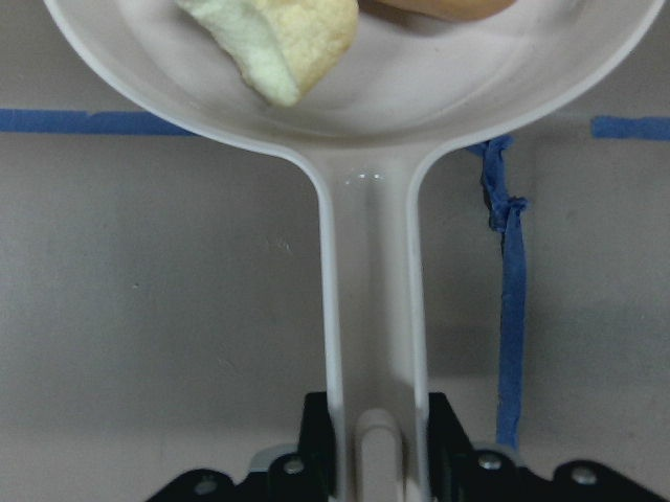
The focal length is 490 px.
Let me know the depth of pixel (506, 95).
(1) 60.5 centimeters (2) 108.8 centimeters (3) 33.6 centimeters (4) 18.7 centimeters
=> 4
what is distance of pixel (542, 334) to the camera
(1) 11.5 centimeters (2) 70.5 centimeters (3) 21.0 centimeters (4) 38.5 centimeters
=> 3
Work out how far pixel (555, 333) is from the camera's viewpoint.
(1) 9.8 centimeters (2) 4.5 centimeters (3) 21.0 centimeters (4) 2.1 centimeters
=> 3
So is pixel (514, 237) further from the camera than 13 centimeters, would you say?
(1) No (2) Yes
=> 2
